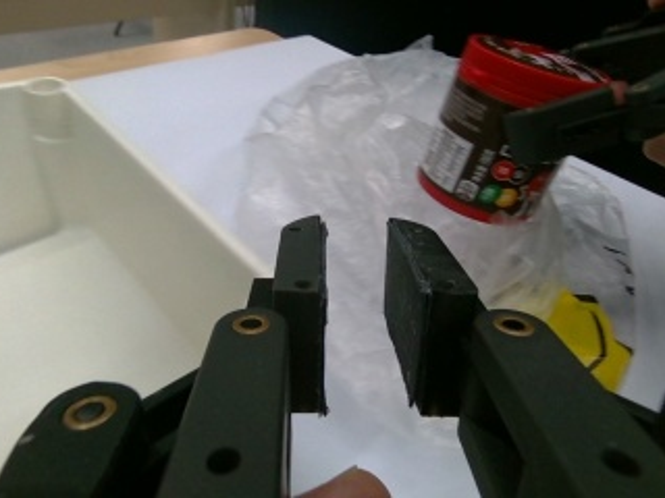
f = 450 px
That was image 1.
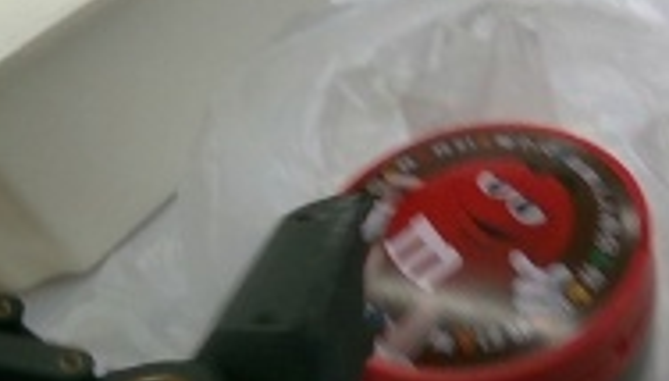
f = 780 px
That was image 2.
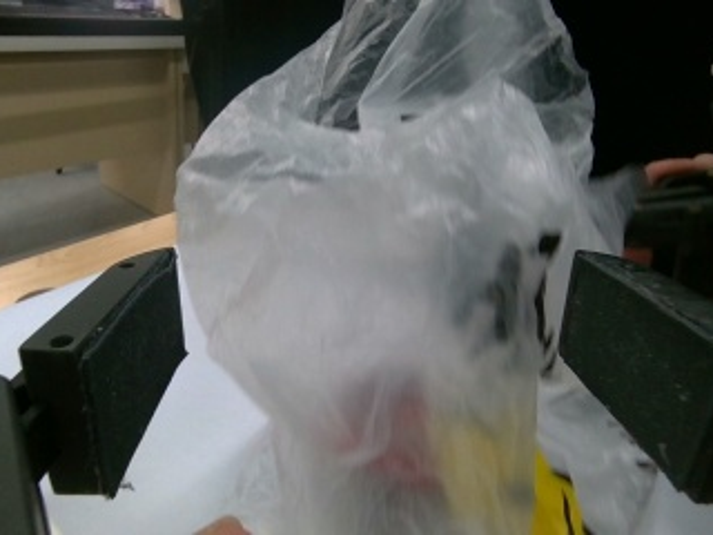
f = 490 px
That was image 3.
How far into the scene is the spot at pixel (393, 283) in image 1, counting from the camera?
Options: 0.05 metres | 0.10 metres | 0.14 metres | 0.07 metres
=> 0.10 metres
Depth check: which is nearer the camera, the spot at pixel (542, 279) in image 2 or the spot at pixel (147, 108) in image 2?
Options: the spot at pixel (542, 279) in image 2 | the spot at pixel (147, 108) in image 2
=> the spot at pixel (542, 279) in image 2
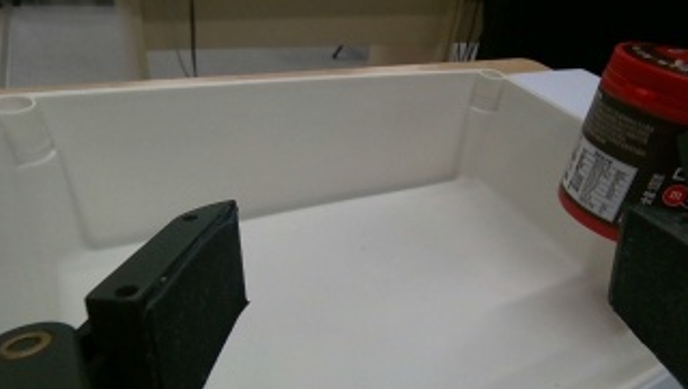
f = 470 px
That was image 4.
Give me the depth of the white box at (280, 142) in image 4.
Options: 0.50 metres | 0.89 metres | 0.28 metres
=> 0.28 metres
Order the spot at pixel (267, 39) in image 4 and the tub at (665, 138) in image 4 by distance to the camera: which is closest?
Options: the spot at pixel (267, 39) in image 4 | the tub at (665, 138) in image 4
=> the tub at (665, 138) in image 4
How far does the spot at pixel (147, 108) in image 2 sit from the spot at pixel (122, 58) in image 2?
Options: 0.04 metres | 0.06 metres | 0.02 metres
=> 0.02 metres
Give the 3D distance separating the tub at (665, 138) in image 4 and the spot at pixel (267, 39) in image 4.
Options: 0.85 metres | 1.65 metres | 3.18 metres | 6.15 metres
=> 1.65 metres
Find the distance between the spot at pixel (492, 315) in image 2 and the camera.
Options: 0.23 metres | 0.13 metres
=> 0.13 metres
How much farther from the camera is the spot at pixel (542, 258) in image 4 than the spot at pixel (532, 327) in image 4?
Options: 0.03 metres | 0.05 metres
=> 0.05 metres
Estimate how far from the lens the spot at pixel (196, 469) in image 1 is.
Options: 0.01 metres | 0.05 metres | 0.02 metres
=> 0.05 metres
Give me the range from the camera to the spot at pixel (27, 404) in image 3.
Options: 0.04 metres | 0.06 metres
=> 0.06 metres
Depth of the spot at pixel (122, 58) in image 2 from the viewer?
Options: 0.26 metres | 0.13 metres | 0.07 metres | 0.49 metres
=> 0.26 metres
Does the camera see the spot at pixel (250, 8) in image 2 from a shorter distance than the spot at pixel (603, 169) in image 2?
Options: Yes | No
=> No
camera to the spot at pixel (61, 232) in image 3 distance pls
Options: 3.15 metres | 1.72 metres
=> 1.72 metres
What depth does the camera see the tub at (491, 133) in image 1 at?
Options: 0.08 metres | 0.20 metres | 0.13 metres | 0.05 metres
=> 0.20 metres
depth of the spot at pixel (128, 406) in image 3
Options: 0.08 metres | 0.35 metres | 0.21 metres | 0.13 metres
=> 0.08 metres
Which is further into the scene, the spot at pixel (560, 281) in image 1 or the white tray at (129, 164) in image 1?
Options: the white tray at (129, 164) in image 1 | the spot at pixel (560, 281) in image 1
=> the spot at pixel (560, 281) in image 1
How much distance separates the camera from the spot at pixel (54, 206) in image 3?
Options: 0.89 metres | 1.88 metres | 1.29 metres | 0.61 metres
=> 1.88 metres
